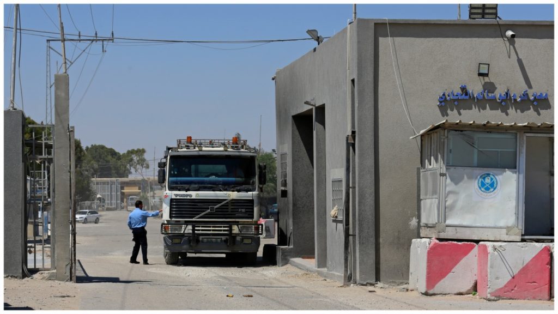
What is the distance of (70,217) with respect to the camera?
1477 cm

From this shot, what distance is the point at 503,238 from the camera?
13344 millimetres

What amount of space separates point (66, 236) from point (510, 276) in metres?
7.97

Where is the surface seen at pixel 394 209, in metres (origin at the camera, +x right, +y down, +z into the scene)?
(2.17, 0.98, 14.87)

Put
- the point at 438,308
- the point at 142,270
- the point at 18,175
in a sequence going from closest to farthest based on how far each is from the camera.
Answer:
the point at 438,308 < the point at 18,175 < the point at 142,270

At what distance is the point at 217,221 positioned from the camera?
19875mm

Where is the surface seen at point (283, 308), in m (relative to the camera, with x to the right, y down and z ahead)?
(0.06, 2.27, 11.87)

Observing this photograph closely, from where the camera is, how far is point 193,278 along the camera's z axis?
17.0 metres

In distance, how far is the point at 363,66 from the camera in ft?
48.6

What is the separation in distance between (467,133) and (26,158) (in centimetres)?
821

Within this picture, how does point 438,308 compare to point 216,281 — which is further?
point 216,281

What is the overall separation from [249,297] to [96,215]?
61.8m

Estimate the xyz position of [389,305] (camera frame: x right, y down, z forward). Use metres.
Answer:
(1.74, 2.32, 12.41)

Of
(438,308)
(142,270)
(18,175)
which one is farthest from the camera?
(142,270)

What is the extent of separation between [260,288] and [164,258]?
6800 millimetres

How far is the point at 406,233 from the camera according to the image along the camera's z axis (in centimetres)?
1488

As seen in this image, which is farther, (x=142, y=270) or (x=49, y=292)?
(x=142, y=270)

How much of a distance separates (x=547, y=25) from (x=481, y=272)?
16.5 ft

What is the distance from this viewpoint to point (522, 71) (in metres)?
14.9

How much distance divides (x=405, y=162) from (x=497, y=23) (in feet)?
10.3

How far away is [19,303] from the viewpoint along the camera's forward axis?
38.7ft

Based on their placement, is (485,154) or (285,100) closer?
(485,154)

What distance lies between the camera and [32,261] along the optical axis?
1712 cm
